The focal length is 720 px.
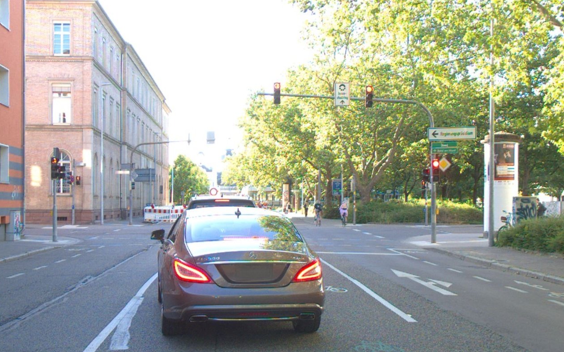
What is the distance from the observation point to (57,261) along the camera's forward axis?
1906 cm

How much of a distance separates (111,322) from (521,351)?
493 centimetres

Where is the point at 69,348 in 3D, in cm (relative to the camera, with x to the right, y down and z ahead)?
(-226, 175, 754)

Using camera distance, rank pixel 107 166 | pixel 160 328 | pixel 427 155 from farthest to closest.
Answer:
pixel 427 155 > pixel 107 166 > pixel 160 328

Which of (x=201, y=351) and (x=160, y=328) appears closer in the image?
(x=201, y=351)

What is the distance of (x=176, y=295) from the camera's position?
24.6ft

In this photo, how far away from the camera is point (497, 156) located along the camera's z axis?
3067 centimetres

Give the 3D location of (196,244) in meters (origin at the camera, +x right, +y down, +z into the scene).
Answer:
(-0.92, 0.70, 7.68)

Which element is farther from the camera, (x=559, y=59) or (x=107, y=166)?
(x=107, y=166)

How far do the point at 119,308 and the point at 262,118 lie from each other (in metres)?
63.5

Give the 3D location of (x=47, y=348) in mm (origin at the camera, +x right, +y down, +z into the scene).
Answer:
(-2508, 1760, 7577)

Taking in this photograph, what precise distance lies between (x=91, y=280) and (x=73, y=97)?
3316 centimetres

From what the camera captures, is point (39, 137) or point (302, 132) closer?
point (39, 137)

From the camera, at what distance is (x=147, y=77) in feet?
236

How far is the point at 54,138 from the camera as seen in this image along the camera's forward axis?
45447 millimetres

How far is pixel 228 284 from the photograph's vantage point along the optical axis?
744 centimetres

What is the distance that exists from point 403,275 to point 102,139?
33.7 metres

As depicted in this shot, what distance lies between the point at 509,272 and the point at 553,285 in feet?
9.05

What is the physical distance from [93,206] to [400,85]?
947 inches

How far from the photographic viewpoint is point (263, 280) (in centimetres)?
754

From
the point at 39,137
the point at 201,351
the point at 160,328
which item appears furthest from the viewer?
the point at 39,137

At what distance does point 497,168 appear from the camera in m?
30.6

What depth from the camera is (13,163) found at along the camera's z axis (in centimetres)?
2731
